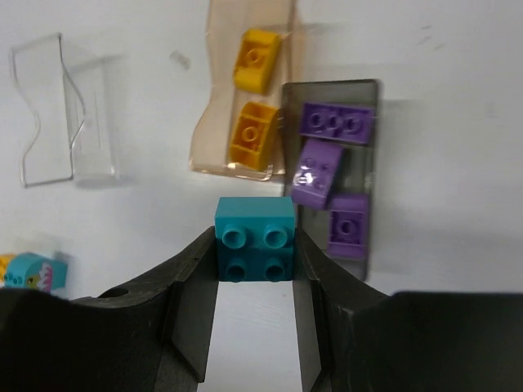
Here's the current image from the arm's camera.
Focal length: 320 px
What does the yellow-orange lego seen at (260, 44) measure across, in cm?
around 4 centimeters
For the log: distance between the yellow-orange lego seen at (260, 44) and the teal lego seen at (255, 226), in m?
around 0.25 meters
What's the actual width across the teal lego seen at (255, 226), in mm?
around 31 millimeters
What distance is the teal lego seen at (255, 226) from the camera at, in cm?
around 13 centimeters
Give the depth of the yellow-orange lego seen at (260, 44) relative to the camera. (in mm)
around 317 millimeters
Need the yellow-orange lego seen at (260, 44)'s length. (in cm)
around 6 centimeters
